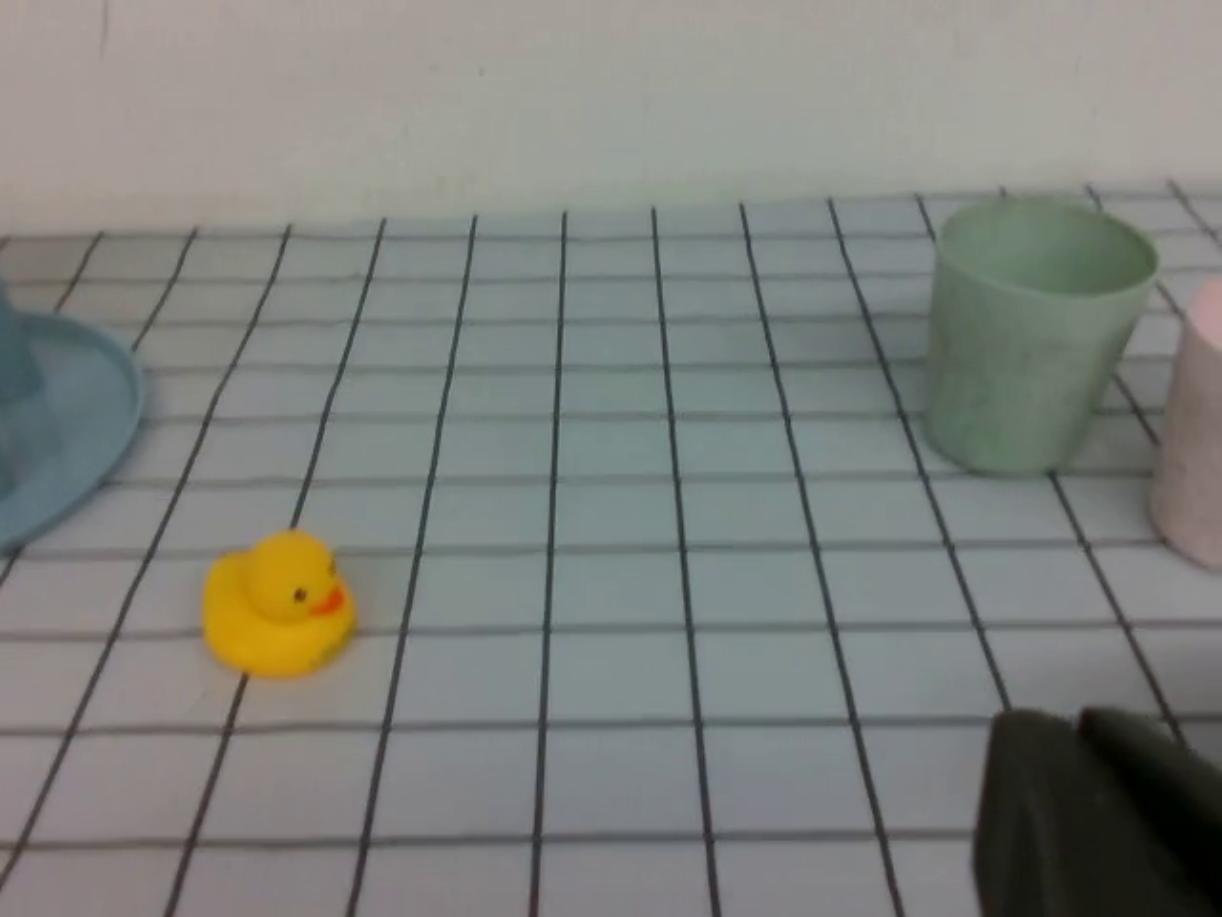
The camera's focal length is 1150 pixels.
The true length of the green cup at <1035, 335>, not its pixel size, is 4 in.
